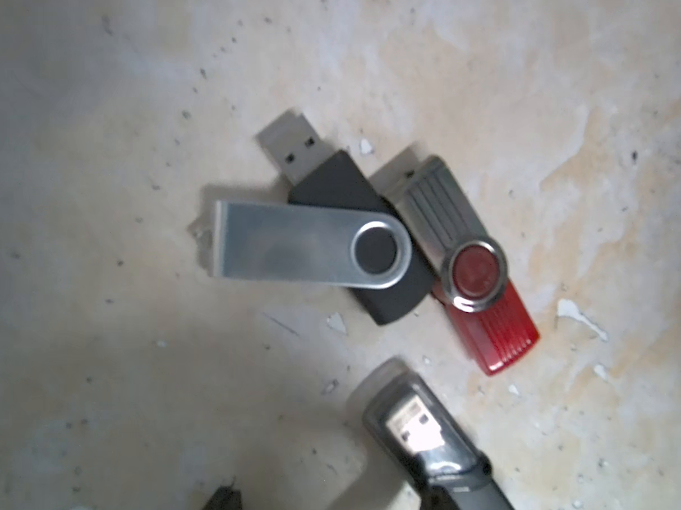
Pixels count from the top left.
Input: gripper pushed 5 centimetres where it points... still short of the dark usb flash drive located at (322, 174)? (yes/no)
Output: no
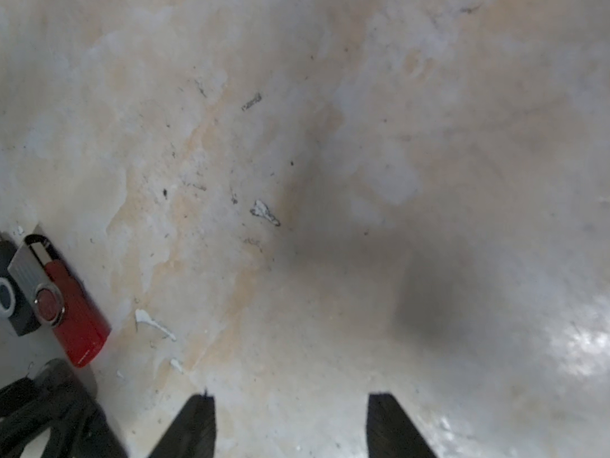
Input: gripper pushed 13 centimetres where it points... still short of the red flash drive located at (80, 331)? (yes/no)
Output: no
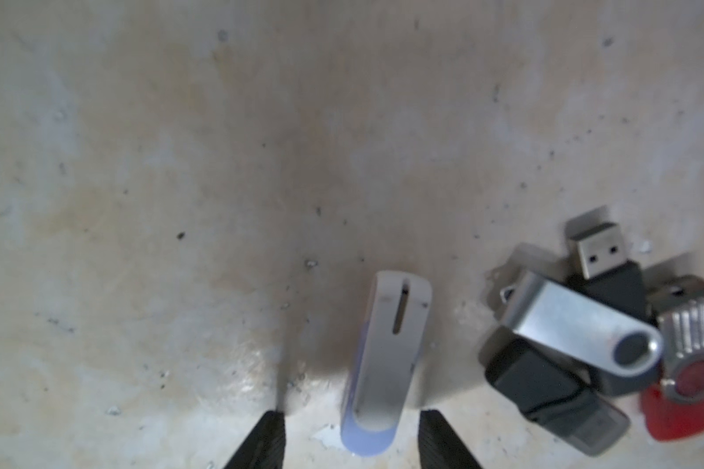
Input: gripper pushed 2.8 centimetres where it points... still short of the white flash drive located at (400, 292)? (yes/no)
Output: no
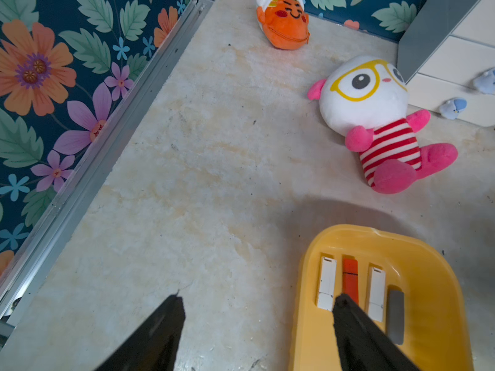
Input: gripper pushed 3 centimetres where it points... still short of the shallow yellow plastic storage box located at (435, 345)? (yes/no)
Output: yes
